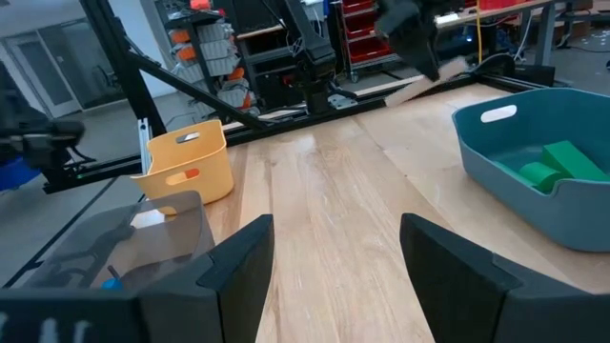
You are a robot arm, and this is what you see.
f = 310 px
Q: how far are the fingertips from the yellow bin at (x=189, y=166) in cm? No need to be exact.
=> 37 cm
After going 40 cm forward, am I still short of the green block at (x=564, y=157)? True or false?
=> False
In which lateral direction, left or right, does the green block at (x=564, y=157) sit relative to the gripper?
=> Right
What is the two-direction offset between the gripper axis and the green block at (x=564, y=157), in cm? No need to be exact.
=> Right: 27 cm, down: 5 cm
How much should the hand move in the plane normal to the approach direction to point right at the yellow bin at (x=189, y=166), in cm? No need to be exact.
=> Left: 17 cm, down: 9 cm
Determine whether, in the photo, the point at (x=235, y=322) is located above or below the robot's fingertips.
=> Below
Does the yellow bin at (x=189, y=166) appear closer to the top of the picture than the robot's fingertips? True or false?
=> True
